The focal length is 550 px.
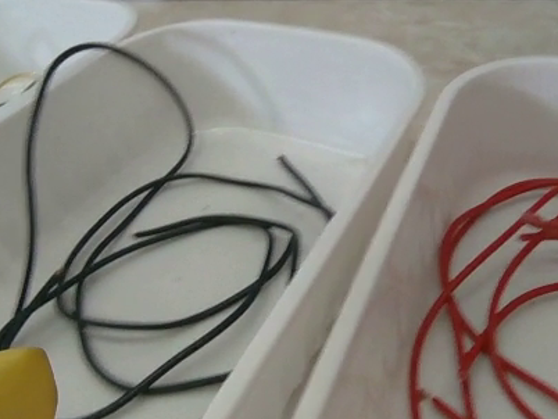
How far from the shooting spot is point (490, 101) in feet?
0.749

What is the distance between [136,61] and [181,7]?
0.749 feet

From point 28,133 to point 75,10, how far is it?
0.140 m

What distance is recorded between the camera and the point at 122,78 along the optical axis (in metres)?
0.282

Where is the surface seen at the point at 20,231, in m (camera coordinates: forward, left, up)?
(0.251, 0.114, -0.009)

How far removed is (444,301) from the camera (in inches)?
8.10

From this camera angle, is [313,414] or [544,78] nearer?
[313,414]

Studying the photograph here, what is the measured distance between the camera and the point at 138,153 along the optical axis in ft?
0.979

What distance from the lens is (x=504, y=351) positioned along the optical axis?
0.194m

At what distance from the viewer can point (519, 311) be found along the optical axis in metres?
0.206

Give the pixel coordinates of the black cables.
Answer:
(154, 247)

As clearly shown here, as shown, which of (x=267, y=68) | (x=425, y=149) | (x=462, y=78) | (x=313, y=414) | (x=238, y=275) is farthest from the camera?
(x=267, y=68)

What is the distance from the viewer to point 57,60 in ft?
0.803

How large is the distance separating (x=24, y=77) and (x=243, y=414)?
1.119 ft

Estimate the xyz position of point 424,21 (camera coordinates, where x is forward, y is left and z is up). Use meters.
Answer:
(0.410, -0.113, 0.147)

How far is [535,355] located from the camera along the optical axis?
7.55 inches

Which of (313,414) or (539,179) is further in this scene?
(539,179)
